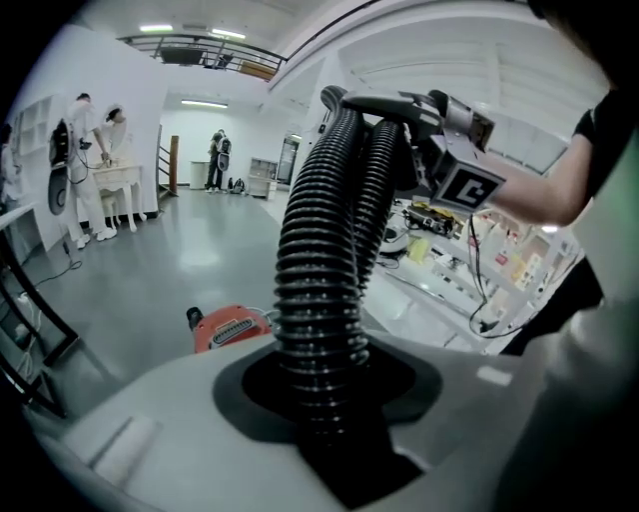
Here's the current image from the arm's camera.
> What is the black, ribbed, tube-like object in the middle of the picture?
A flexible corrugated hose
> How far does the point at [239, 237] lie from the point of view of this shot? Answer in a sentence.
I'd say 1.68 m.
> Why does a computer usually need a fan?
A fan moves hot air away from the parts so they don't overheat.
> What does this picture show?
It is a wide-angle view of a bright indoor workspace, with black ribbed tubing up close and several people further back.
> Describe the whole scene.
A large room with white walls and a shiny grey floor is seen through a fisheye lens. People stand or sit at the left and in the background, and someone's bare arm reaches in from the right near cluttered white shelving. A red and black device sits just beyond the pale surface in the foreground.
